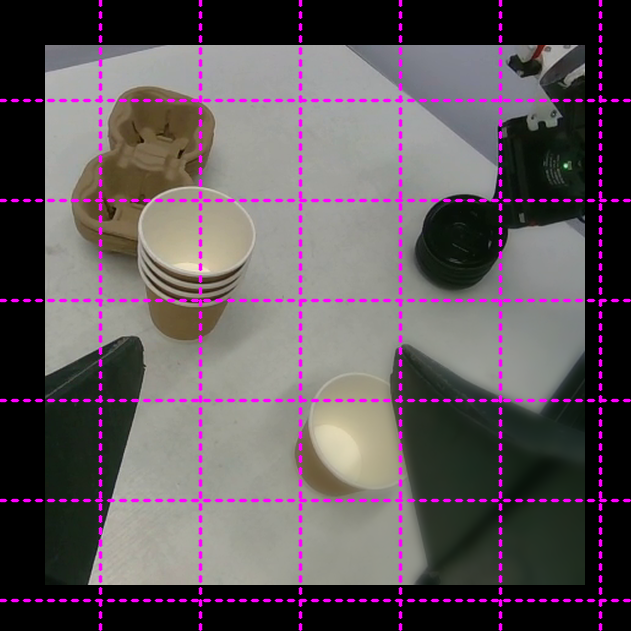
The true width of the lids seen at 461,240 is 89 mm.
